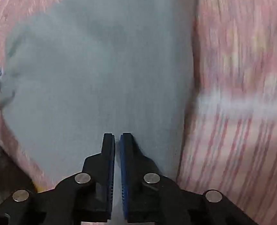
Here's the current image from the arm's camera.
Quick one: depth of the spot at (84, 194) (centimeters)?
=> That's 8.0 centimeters.
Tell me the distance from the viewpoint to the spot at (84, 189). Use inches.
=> Roughly 3.2 inches from the viewpoint.
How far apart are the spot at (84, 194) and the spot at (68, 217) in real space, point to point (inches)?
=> About 0.7 inches, straight-line.
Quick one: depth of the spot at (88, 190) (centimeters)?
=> The depth is 8.1 centimeters.
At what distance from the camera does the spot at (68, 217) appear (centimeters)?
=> It's about 6.2 centimeters away.
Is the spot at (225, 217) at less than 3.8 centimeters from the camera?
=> no
